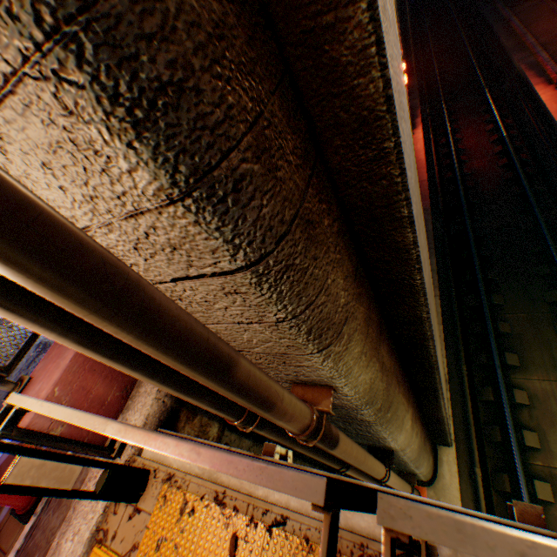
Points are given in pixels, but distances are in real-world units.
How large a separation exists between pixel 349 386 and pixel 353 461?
3.67 ft

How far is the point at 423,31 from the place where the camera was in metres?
25.2

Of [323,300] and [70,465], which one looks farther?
[70,465]

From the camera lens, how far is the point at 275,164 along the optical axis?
1051 millimetres

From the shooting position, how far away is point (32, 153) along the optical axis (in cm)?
86

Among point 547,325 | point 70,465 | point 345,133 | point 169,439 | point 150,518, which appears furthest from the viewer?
point 547,325

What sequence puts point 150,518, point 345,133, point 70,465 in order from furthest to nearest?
1. point 150,518
2. point 70,465
3. point 345,133

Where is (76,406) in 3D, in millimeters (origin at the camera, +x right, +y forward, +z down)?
(-1862, 2562, 1173)

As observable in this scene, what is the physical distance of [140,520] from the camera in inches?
86.4

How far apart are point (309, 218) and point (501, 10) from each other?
2836 cm

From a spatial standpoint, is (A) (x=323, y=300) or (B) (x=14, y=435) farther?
(B) (x=14, y=435)

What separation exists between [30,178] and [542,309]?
11435 millimetres

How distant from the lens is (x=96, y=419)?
142cm

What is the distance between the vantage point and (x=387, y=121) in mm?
1272

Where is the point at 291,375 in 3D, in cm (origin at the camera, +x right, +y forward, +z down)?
(10, 211, 73)

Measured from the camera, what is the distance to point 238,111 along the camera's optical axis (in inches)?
34.6

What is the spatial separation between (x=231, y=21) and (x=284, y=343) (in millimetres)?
1408

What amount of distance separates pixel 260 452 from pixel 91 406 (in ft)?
9.79

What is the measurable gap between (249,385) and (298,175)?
38.9 inches

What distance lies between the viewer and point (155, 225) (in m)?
1.01

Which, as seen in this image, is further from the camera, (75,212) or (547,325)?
(547,325)

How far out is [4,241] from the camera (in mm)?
625

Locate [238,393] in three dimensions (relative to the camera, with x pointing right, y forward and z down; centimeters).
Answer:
(-19, 130, 54)
